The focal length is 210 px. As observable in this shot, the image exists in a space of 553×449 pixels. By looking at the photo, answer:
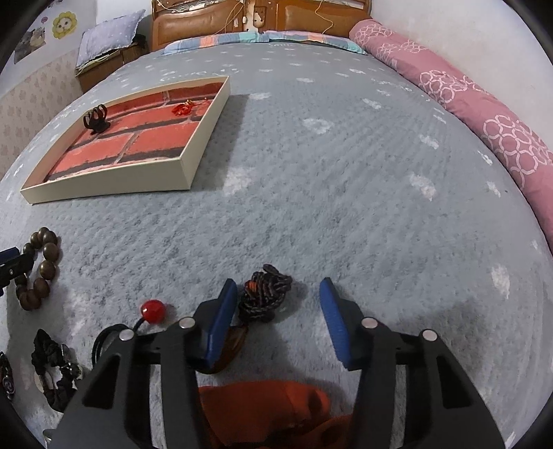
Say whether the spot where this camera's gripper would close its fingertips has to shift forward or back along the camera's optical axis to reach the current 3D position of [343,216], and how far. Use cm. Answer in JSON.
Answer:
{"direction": "forward", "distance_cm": 3.0}

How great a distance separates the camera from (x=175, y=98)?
0.973ft

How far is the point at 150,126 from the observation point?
0.244 meters

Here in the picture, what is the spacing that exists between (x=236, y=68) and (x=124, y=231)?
0.520m

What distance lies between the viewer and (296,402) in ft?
0.219

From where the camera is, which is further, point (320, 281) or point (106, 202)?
point (106, 202)

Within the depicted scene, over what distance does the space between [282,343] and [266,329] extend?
1.2 cm

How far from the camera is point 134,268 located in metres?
0.128

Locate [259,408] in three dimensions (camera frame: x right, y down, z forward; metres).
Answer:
(-0.008, 0.074, 0.063)

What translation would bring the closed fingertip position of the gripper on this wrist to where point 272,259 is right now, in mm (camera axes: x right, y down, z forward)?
(-4, -15, 9)

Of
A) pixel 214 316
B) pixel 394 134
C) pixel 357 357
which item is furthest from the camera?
pixel 394 134

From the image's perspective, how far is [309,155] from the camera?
20.2 cm

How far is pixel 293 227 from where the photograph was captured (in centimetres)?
15.2

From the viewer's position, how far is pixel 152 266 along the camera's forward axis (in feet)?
0.429

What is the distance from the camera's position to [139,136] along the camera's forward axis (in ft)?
0.746

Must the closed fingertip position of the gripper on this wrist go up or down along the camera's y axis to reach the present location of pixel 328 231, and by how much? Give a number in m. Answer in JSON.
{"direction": "up", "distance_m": 0.033}

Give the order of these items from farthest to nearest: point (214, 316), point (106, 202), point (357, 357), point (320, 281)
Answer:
1. point (106, 202)
2. point (320, 281)
3. point (214, 316)
4. point (357, 357)

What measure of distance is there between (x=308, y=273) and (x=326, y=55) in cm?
95.0

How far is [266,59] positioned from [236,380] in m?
0.761

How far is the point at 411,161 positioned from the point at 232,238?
22.1 cm

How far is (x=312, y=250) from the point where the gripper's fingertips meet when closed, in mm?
33

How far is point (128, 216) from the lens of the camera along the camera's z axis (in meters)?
0.154

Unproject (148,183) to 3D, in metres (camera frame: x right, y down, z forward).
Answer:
(-0.113, -0.038, 0.161)

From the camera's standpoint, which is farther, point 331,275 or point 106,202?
point 106,202

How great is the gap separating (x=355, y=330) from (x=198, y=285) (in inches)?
3.80

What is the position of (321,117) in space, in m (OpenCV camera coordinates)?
(0.059, -0.146, 0.256)

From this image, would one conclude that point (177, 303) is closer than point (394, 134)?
Yes
